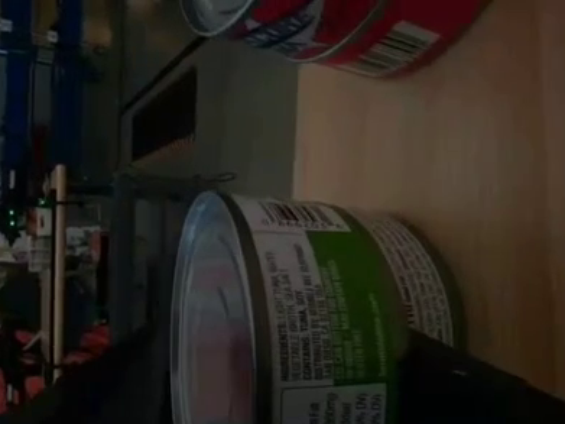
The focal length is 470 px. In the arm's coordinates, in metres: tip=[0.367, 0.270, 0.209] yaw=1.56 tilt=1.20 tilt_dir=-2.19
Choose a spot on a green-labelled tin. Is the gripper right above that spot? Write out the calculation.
Green-labelled tin: pixel (305, 361)
Going straight down, the gripper lands at: (286, 346)
Error right in the picture: about 0.018 m
Error up in the picture: about -0.003 m
Picture right, in the arm's axes = (cos(yaw), sin(yaw)) = (cos(1.56), sin(1.56)) = (0.011, 1.000)
Picture up, in the arm's axes = (-sin(yaw), cos(yaw)) = (-1.000, 0.011)
Move = error right * picture right + error up * picture up = 0.018 * (0.011, 1.000) + (-0.003) * (-1.000, 0.011) = (0.003, 0.018) m
Goal = tip + move = (0.367, 0.270) + (0.003, 0.018) = (0.370, 0.288) m
Distance to move = sqrt(0.003^2 + 0.018^2) = 0.018 m
Lined up (within 0.02 m)? 0.018 < 0.02, so yes
